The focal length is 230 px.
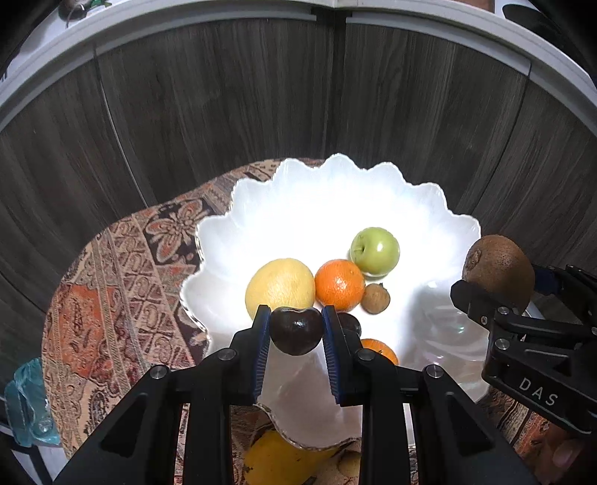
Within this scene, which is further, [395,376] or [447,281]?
[447,281]

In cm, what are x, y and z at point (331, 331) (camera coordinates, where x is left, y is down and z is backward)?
(-1.6, 3.3, -9.4)

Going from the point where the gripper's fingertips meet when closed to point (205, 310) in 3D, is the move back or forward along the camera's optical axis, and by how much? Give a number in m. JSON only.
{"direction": "forward", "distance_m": 0.020}

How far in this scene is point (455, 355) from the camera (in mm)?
149

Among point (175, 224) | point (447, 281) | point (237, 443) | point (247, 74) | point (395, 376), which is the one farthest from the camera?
point (247, 74)

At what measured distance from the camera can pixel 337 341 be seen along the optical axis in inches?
3.44

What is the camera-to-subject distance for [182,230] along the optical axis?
268mm

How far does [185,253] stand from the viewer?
9.70 inches

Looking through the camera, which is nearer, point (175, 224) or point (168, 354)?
point (168, 354)

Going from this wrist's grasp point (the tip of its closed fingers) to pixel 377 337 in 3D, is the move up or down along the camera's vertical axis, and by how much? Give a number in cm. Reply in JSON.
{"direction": "down", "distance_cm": 4.1}

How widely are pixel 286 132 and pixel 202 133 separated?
189 millimetres

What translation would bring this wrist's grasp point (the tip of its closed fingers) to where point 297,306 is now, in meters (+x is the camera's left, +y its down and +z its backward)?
(-0.002, 0.003, -0.031)

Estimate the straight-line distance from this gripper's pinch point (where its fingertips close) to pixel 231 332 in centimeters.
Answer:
6.0

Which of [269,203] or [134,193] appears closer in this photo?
[269,203]

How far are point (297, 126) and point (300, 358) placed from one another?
46.9 centimetres

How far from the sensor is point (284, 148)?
482mm

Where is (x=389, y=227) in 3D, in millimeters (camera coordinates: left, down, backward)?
(-111, -30, -255)

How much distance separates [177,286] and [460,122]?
0.451m

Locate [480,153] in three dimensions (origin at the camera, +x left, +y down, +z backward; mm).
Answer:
(-285, -154, -243)

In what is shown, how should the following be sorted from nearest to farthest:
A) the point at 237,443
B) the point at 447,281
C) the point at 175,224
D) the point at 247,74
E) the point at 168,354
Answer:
the point at 237,443 → the point at 168,354 → the point at 447,281 → the point at 175,224 → the point at 247,74

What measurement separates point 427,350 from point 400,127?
1.220 ft

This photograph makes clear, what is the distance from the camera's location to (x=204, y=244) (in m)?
0.179

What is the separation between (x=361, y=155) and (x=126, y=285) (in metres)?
0.496

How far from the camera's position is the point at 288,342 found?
0.355 ft

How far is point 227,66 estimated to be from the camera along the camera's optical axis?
0.908 feet

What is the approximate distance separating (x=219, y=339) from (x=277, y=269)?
0.066m

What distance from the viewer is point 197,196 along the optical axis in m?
0.310
